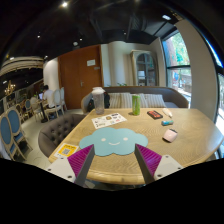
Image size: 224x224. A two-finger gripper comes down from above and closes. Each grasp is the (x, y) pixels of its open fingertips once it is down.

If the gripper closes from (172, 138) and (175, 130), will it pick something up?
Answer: No

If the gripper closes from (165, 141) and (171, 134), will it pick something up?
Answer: No

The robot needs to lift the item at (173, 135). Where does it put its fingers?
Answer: [[163, 133], [177, 139]]

